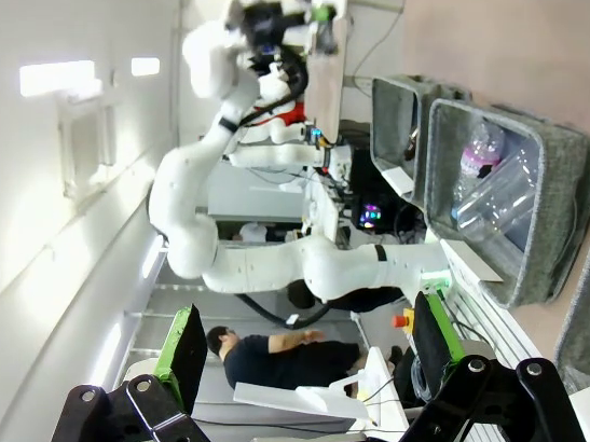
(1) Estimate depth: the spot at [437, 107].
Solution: 580mm.
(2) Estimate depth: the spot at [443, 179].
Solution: 639mm.
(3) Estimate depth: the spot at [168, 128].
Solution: 5073mm.
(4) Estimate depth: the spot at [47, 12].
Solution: 1897mm.
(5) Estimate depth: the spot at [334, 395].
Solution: 1306mm.
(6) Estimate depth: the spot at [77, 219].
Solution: 2592mm.
